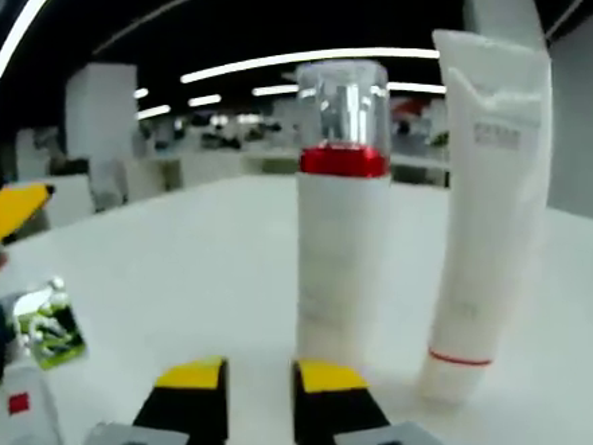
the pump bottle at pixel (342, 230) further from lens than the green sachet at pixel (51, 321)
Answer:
No.
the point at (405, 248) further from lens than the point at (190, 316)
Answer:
Yes.
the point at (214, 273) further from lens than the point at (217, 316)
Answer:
Yes.
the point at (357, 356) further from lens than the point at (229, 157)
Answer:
No.
